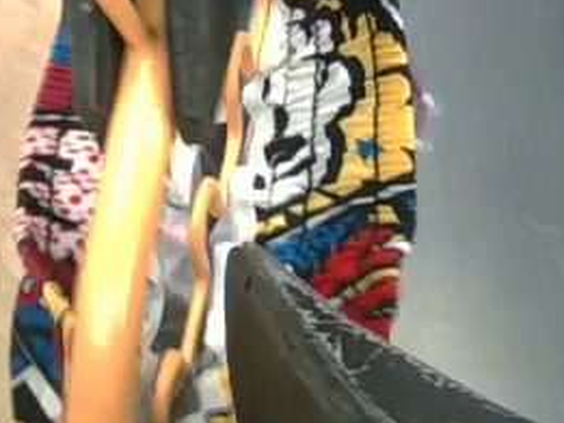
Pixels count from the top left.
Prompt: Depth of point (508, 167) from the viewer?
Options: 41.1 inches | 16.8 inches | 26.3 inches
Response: 26.3 inches

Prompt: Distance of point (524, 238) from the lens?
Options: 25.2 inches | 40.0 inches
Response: 25.2 inches

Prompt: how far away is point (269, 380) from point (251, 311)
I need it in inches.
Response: 0.5 inches

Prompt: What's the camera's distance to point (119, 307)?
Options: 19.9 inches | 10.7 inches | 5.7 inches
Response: 5.7 inches

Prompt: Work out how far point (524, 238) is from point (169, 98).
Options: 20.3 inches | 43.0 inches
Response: 20.3 inches

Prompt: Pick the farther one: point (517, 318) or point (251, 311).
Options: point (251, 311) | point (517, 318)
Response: point (517, 318)

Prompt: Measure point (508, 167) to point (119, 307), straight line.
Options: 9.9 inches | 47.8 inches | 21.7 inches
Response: 21.7 inches

